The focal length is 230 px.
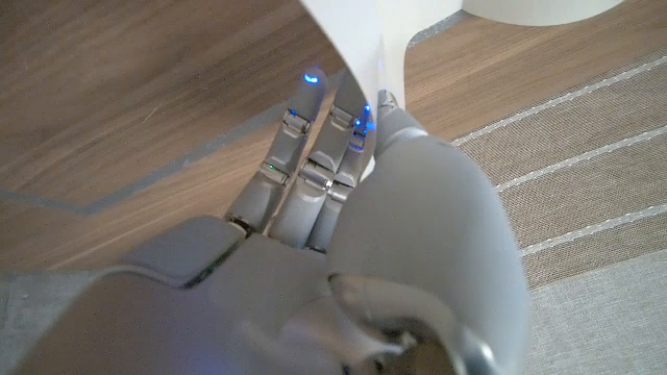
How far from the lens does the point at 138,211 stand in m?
0.348

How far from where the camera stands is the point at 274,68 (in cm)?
21.7

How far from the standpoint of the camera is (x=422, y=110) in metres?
0.345

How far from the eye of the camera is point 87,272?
0.468 meters

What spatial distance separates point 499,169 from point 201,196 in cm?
51.9

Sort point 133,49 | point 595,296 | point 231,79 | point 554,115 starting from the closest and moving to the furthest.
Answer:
point 133,49, point 231,79, point 595,296, point 554,115

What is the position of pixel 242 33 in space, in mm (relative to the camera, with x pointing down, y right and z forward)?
(-118, -75, 184)

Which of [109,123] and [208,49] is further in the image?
[109,123]

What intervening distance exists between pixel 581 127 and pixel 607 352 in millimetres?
335

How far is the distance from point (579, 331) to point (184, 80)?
0.591 metres

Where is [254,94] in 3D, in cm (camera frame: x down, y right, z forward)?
(-9.4, -8.3, 23.4)

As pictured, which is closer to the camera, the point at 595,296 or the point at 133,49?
the point at 133,49

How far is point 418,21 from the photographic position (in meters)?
0.204

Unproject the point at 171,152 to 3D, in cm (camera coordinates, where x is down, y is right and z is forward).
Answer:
(-4.6, -19.0, 26.6)

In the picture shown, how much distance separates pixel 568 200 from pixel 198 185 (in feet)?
1.954

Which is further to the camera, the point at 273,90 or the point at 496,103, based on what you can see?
the point at 496,103

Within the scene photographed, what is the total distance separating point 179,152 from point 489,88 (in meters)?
0.429

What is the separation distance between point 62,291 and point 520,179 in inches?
34.08

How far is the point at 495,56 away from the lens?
0.967 feet

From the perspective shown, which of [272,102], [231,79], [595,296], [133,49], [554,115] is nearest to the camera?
[133,49]

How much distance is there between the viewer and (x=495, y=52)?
0.288 m

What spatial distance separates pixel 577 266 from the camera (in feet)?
1.219

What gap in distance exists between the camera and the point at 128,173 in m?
0.275
